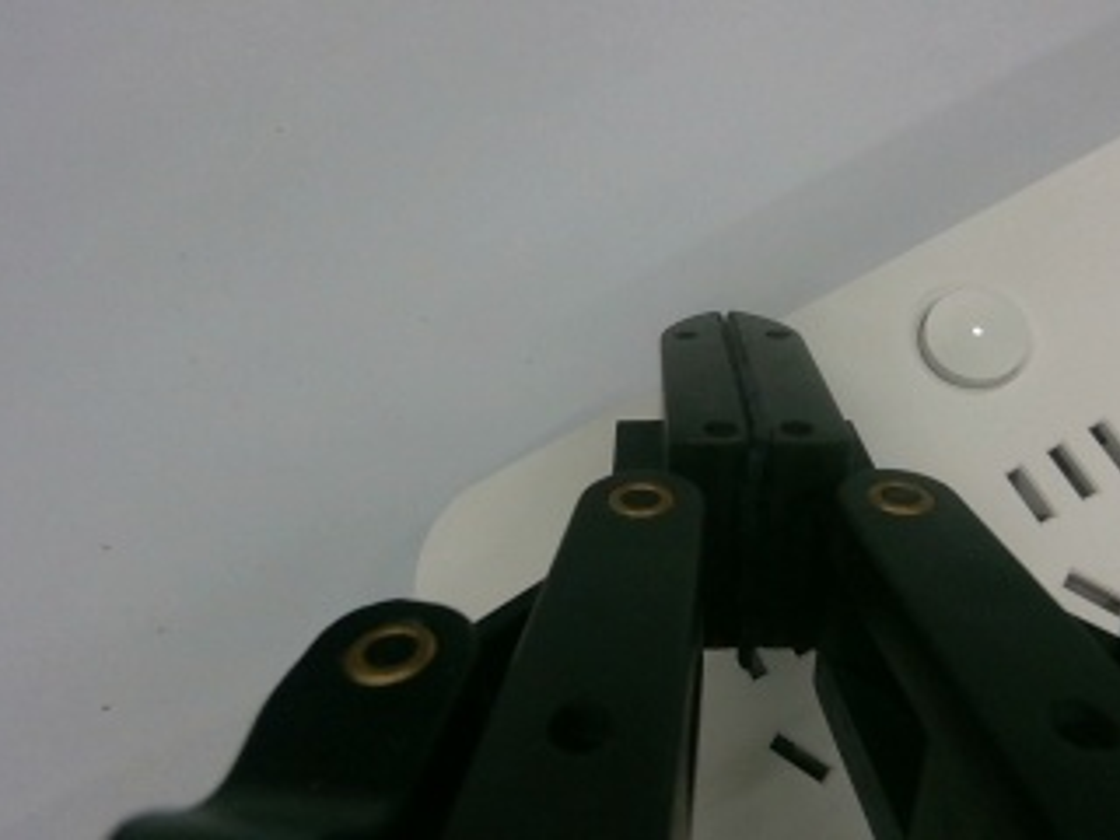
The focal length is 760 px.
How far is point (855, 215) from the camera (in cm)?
15.4
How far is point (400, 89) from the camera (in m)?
0.186
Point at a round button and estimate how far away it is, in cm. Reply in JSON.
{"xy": [974, 334], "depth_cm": 10.7}
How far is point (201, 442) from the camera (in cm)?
16.0
